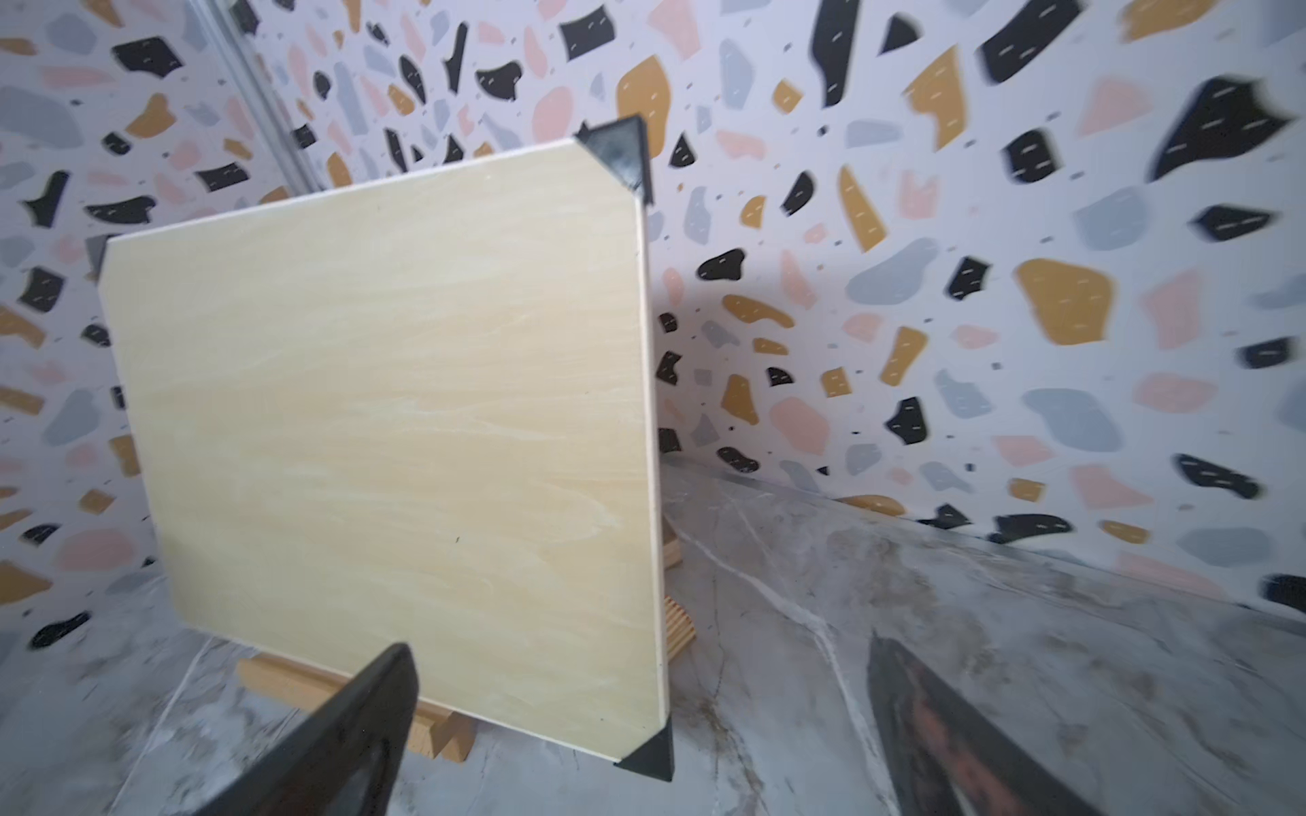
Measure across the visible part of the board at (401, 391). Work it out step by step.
True size ~ 29.4 cm
Edges: (358, 185), (469, 714)
Size in the image = sqrt((469 - 358)**2 + (714 - 185)**2) = 541 px
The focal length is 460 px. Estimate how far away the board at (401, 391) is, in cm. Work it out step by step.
Distance from the camera = focal length * true size / size in the image = 460 * 29.4 / 541 = 25.0 cm
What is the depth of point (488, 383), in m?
0.234
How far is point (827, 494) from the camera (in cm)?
45.8
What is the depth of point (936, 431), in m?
0.370
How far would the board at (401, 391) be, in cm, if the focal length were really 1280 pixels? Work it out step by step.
Distance from the camera = focal length * true size / size in the image = 1280 * 29.4 / 541 = 69.6 cm
